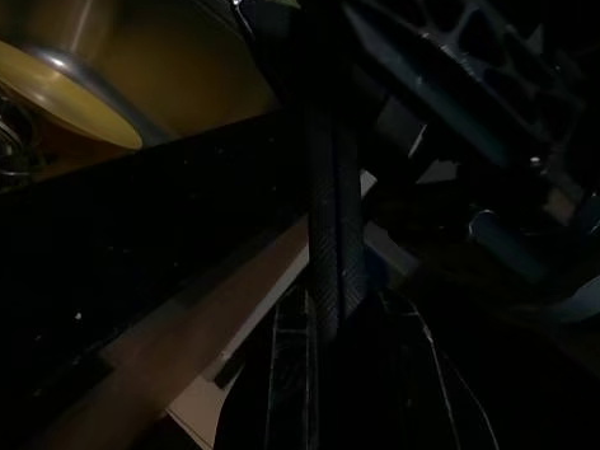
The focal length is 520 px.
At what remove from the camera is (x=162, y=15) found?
622 mm

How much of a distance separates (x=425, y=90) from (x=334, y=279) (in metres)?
0.039

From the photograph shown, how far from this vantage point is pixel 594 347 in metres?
0.157

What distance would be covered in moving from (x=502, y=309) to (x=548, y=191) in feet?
0.140

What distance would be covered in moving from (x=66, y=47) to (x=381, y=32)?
65.4 cm

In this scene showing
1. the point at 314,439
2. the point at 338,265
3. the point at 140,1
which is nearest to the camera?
the point at 314,439

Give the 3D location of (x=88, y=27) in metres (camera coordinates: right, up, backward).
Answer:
(-0.259, 0.241, -0.632)

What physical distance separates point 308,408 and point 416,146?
0.070 meters

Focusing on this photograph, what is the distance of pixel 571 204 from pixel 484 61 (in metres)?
0.042

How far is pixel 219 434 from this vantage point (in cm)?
7.0

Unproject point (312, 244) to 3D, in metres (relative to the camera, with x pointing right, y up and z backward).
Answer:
(0.002, -0.004, -0.103)

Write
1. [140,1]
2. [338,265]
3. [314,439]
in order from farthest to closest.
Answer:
1. [140,1]
2. [338,265]
3. [314,439]

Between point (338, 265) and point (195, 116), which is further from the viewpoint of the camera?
point (195, 116)

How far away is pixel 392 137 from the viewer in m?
0.121

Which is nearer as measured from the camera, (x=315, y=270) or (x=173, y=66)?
(x=315, y=270)

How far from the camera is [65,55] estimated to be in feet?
2.117

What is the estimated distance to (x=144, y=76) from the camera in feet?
2.143

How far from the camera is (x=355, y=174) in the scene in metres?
0.104

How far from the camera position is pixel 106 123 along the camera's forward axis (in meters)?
0.631

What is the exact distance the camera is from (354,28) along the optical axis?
0.092 metres

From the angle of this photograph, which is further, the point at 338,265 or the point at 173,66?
the point at 173,66

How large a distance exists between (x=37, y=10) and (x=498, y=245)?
0.647m

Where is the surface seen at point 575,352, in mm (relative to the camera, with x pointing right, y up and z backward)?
(89, -41, -165)
